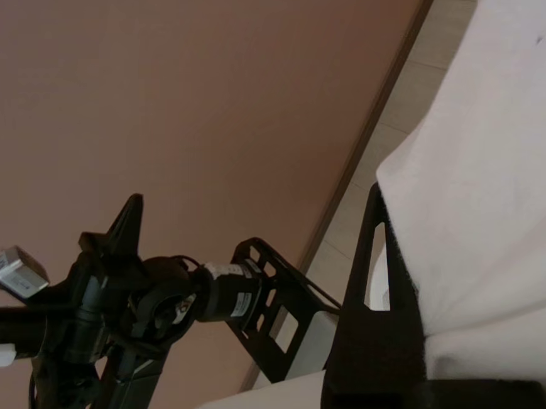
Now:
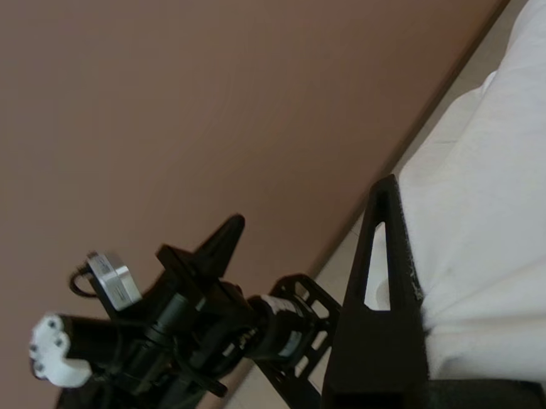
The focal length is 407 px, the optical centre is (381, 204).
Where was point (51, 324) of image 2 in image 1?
out of view
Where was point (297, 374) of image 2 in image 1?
[258, 329]
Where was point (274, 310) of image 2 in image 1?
[215, 276]
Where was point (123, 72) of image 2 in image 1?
[65, 83]
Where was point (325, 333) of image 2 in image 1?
[274, 290]
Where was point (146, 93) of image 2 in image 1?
[94, 99]
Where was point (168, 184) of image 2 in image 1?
[146, 178]
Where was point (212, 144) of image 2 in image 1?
[175, 133]
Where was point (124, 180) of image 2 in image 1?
[104, 183]
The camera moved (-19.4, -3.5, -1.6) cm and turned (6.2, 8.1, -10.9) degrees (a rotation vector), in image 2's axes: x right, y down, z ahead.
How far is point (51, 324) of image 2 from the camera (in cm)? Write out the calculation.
In image 1: out of view, so can't triangulate
Estimated depth: about 36.1 cm
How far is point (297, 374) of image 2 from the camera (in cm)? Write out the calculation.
In image 1: (258, 329)
Lens distortion: small
With the camera's turn undone = (258, 329) rotated by (-6.2, -8.1, 10.9) degrees = (157, 354)
Shift in x = 157 - 297 = -140 px
Pixels from centre = 157 - 381 = -224 px
Depth = (focal length * move right - pixels from centre * move ahead) / shift = (407 * (-19.4) - (-224) * (-1.6)) / (-140) = (-7895.8 - 358.4) / (-140) = -8254.2 / (-140) = 59.0 cm
